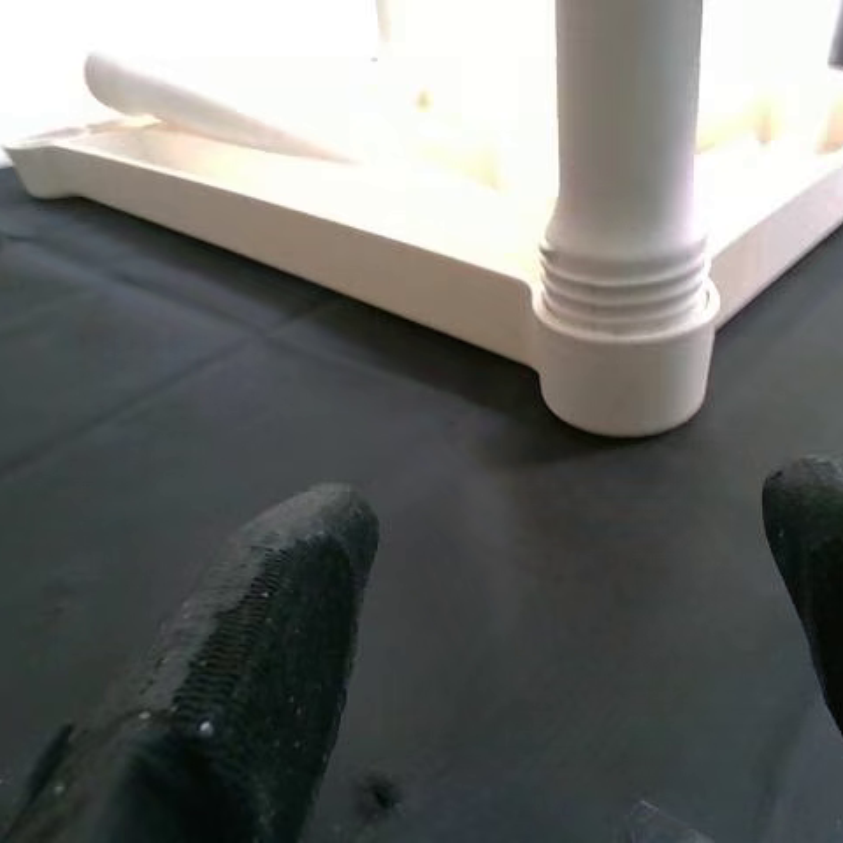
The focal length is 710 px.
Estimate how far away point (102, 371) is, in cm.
27.6
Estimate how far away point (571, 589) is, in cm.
18.1
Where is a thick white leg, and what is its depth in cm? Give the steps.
Position in the image: (626, 306)
Opposite edges: (552, 217), (699, 217)
Size in the image = 699 - 552 = 147 px
True size: about 4.2 cm
Depth = focal length * true size / size in the image = 710 * 4.2 / 147 = 20.3 cm
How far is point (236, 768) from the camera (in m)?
0.059
